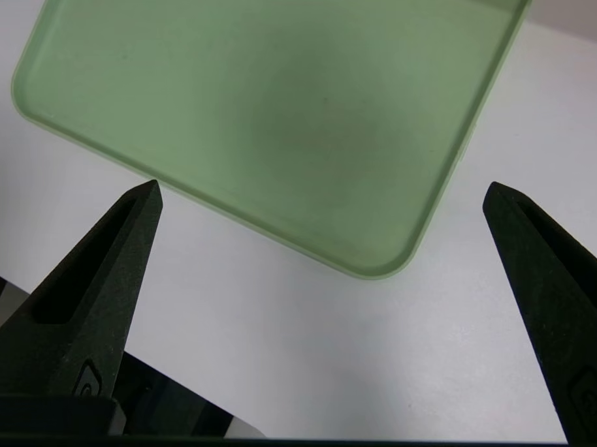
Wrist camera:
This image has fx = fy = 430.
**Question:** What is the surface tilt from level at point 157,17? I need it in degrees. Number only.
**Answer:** 0

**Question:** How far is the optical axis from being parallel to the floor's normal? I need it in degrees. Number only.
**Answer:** 10

